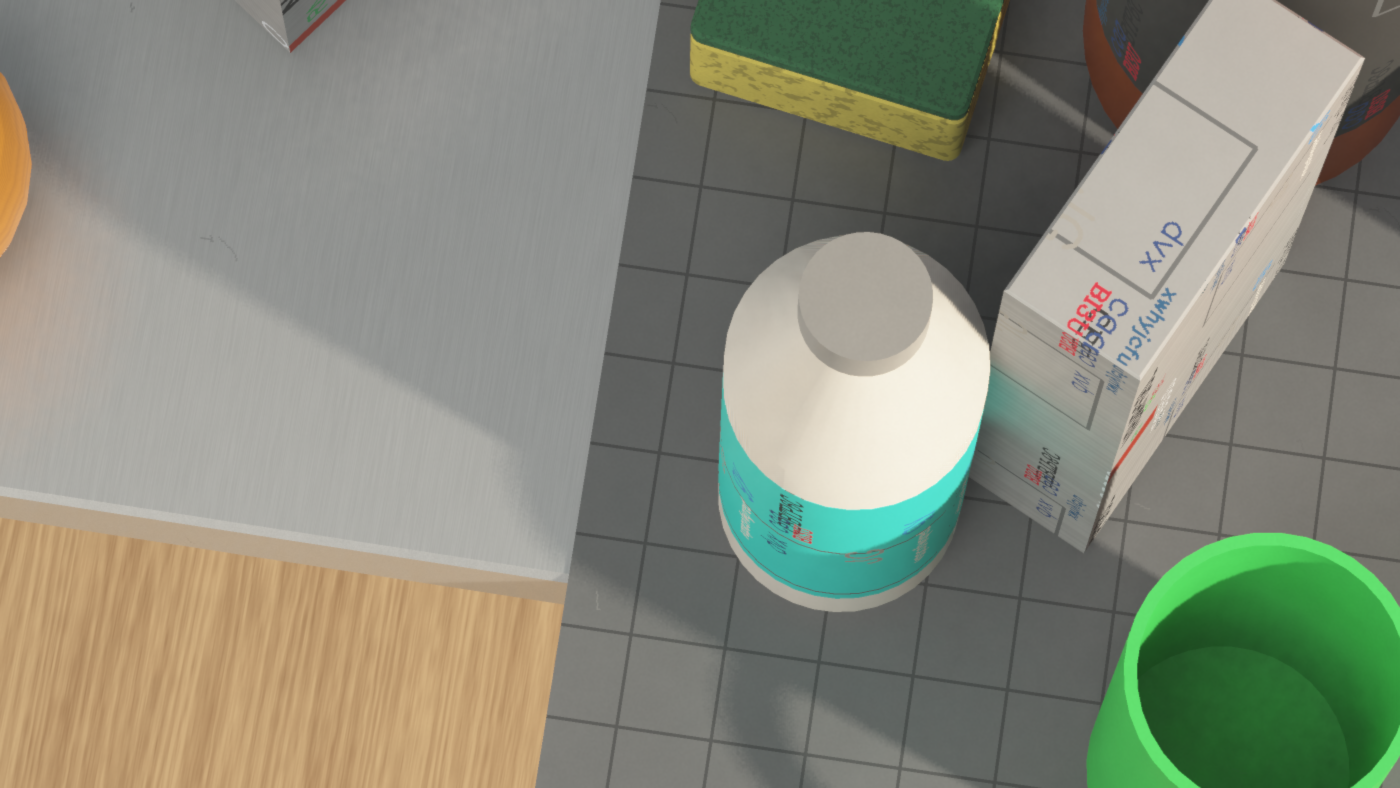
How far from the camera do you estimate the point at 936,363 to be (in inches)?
48.27

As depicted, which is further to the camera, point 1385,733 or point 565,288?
point 565,288

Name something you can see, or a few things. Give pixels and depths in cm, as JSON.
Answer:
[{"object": "box", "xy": [1157, 261], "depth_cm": 121.5}]

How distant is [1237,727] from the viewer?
4.435 feet

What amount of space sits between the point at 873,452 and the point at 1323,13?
0.149 m

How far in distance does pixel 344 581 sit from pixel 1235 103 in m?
0.961

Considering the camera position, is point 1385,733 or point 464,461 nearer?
point 1385,733

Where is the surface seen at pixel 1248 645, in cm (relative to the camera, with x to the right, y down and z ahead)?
(13.8, 6.3, 135.3)

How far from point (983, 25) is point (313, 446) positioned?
0.202 meters

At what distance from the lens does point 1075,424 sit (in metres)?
1.271

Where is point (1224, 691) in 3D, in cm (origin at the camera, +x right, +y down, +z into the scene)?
(13.2, 7.5, 135.4)

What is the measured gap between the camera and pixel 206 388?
1.378 metres

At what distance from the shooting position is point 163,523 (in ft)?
4.507

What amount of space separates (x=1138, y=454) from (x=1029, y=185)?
9.5cm

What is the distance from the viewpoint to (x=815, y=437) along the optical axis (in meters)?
1.233

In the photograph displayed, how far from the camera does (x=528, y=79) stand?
1.401 metres

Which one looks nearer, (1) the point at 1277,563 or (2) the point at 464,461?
(1) the point at 1277,563

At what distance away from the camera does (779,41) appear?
136.1cm
